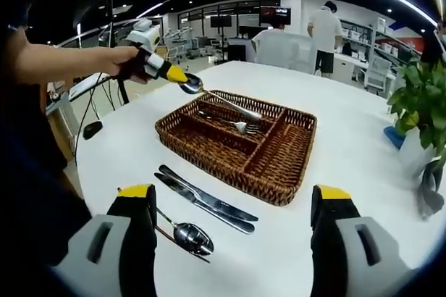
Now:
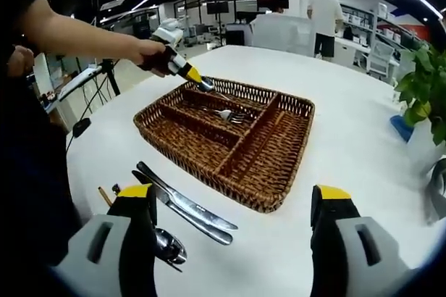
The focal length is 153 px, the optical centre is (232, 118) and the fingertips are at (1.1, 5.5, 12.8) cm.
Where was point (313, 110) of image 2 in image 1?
[315, 123]
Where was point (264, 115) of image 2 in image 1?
[275, 127]
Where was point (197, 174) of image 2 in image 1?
[221, 175]
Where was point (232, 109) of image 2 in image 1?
[246, 121]
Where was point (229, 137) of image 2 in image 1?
[246, 145]
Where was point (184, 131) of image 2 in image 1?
[204, 139]
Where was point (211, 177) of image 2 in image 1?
[236, 176]
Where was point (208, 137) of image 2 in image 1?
[227, 145]
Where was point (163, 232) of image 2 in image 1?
[190, 227]
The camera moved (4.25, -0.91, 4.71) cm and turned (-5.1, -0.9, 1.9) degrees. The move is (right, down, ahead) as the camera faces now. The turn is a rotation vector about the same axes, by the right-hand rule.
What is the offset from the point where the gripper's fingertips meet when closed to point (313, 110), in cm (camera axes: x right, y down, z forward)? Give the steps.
In image 1: (315, 123)
Lens distortion: too large to triangulate
Depth by eye: about 28.7 cm
Right of the camera: about 16.8 cm
Down from the camera: about -1.7 cm
From the fingertips = (right, down, depth) - fingertips = (16.8, -1.7, 28.7) - (1.1, 5.5, 12.8) = (15.7, -7.2, 15.9) cm
Would closing now pinch that exact spot? no
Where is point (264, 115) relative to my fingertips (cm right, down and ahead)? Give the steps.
In image 1: (275, 127)
Lens distortion: small
Without the rotation = (275, 127) rotated by (5.1, 0.9, -1.9) degrees = (278, 112)
Disparity in x = 278 - 264 = 14 px
Pixels from centre = 278 - 232 = 46 px
Depth = (focal length * move right - pixels from centre * move ahead) / disparity = (153 * 4.25 - 46 * 4.71) / 14 = (650.25 - 216.66) / 14 = 433.59 / 14 = 31.0 cm
Right of the camera: about 6.6 cm
Down from the camera: about -0.7 cm
From the fingertips = (right, down, depth) - fingertips = (6.6, -0.7, 31.0) - (1.1, 5.5, 12.8) = (5.5, -6.2, 18.2) cm
Would closing now pinch that exact spot? no
